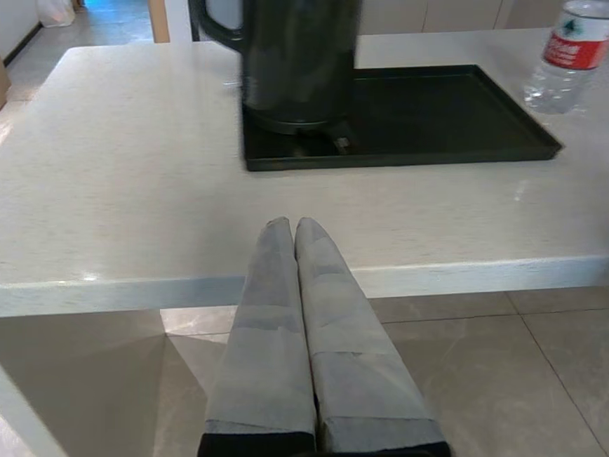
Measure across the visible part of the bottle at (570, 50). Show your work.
Real size ≈ 6.3 cm
Edge pixels: (549, 39), (598, 65)
Size in pixels = √((598 − 549)² + (65 − 39)²) = 55 px
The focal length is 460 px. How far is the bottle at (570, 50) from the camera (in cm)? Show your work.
Depth = focal length × real size ÷ size in pixels = 460 × 6.3 ÷ 55 = 52.7 cm
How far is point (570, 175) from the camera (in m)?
0.479
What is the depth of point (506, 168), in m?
0.491
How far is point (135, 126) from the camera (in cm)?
58.5
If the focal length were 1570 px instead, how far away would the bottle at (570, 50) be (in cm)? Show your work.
Depth = focal length × real size ÷ size in pixels = 1570 × 6.3 ÷ 55 = 179.8 cm
